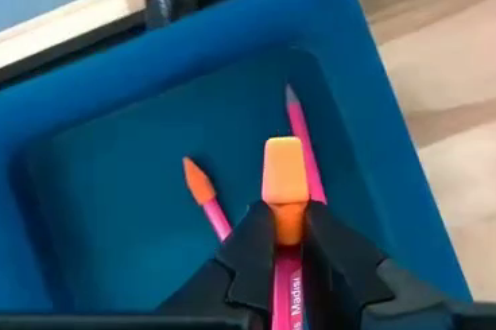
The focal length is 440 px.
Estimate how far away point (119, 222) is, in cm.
23.3
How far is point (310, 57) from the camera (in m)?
0.228
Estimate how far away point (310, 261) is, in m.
0.083
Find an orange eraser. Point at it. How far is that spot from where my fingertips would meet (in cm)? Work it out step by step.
Where the fingertips would meet: pixel (290, 226), depth ~ 11.0 cm
Orange eraser: pixel (283, 178), depth ~ 9.9 cm
Ahead = object depth - fingertip depth = 9.9 - 11.0 = -1.1 cm
Right of the fingertips ~ -0.2 cm
Down from the fingertips ~ -1.3 cm
Total distance = sqrt(ahead**2 + right**2 + down**2) = sqrt((-1.1)**2 + (-0.2)**2 + (-1.3)**2) = 1.7 cm
